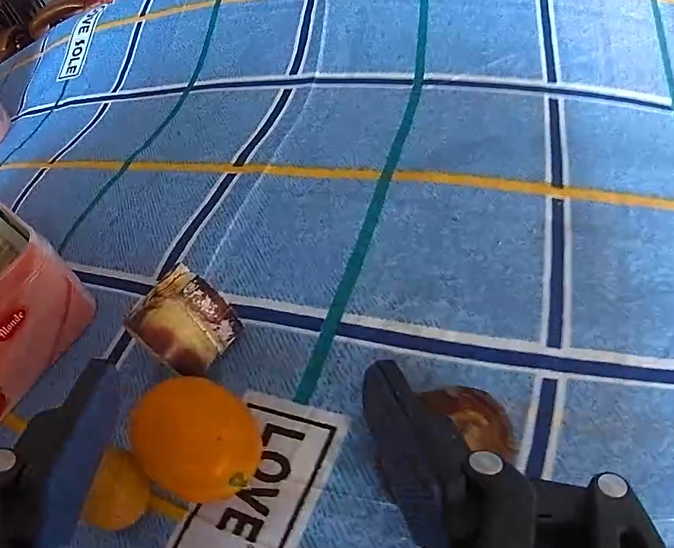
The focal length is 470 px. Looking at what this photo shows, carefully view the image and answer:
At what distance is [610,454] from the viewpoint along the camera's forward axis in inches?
4.58

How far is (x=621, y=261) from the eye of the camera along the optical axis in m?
0.157

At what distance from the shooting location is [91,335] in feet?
0.582

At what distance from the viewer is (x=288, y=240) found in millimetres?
192

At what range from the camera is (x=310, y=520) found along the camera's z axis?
122 millimetres

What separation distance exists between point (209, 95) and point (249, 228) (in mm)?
135

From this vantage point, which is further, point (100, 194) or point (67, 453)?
point (100, 194)

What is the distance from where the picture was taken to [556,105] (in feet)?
0.716

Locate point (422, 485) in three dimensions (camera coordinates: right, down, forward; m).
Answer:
(0.017, 0.039, 0.080)

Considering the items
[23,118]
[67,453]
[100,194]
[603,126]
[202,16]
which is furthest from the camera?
[23,118]

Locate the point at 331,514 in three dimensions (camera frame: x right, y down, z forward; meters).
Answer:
(0.001, 0.069, 0.123)

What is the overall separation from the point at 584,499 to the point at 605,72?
23.4 cm

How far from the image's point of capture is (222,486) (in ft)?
0.382

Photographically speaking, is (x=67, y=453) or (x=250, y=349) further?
(x=250, y=349)

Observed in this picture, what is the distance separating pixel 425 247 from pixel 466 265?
18 millimetres

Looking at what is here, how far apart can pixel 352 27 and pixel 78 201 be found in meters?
0.200

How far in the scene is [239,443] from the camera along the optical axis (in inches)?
4.65

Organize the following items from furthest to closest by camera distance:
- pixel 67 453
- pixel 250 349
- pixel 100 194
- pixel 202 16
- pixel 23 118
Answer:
pixel 23 118, pixel 202 16, pixel 100 194, pixel 250 349, pixel 67 453

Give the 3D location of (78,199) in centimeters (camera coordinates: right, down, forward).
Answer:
(-15.1, -4.4, 24.3)

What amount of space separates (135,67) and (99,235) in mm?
180

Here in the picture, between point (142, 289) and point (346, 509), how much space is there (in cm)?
12.6

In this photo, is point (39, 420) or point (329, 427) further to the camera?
point (329, 427)

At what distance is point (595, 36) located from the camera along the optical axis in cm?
22.0
